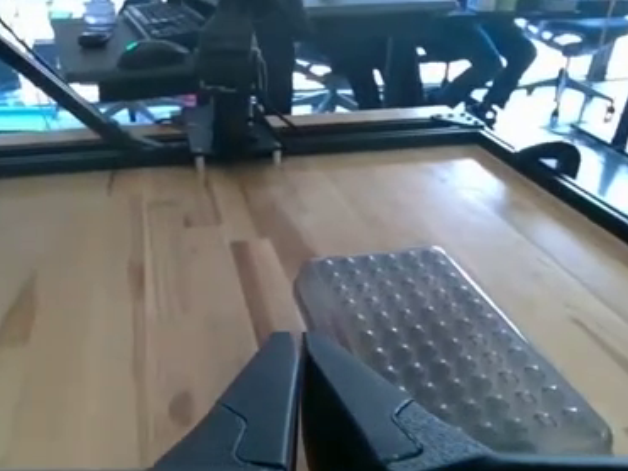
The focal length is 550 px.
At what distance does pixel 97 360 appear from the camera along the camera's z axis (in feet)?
1.324

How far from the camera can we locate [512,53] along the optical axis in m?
2.997

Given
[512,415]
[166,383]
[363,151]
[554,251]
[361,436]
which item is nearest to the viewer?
[361,436]

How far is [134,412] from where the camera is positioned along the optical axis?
36.2cm

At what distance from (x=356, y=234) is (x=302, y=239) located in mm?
59

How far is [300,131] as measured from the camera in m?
0.830

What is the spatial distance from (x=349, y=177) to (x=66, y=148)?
39.2cm

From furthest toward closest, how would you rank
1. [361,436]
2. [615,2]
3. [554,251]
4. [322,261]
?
[615,2] > [554,251] > [322,261] > [361,436]

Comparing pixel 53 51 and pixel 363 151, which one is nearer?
pixel 363 151

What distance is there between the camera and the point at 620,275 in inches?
21.86

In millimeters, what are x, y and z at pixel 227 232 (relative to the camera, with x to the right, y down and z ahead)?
(-94, -3, 588)

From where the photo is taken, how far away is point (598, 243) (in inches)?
23.87

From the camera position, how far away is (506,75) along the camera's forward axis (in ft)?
9.957

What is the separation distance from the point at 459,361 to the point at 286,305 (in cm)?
18.2

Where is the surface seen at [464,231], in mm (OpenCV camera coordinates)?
(160, -4, 616)

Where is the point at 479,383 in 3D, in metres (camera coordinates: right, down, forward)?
(0.093, 0.085, 0.322)

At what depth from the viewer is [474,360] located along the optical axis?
339mm

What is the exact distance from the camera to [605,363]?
0.441m

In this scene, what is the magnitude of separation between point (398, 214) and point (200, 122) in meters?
0.325

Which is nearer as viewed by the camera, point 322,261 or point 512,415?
point 512,415

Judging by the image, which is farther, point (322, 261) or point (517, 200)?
point (517, 200)

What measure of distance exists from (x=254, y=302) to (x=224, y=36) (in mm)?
375

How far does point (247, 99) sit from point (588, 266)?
1.434ft
